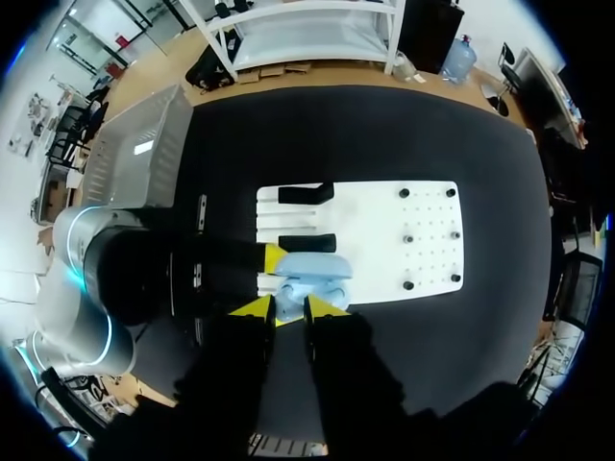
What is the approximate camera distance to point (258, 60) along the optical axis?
1.08 m

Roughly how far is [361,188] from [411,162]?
3.61 inches

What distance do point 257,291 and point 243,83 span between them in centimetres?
151.1

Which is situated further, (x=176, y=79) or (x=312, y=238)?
(x=176, y=79)

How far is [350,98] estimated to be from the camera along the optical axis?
0.28m

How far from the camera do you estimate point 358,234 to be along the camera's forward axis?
24.7 cm

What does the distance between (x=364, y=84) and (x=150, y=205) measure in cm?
138.2

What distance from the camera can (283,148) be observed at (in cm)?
28.3

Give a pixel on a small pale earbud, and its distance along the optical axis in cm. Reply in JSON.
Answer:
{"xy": [290, 287], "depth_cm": 12.6}

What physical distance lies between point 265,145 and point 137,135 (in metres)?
0.37

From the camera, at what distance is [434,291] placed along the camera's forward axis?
0.720 ft

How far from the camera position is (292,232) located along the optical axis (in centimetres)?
26.1

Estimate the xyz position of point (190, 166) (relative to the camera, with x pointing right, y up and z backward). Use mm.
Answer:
(-182, 100, -309)

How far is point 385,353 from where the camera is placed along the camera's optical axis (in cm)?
22.2

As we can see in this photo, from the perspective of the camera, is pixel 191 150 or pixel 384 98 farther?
pixel 191 150

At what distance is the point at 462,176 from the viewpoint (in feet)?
0.76

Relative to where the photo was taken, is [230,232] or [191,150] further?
[191,150]

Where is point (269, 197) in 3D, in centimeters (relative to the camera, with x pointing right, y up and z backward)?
(-3.6, 3.6, -27.2)
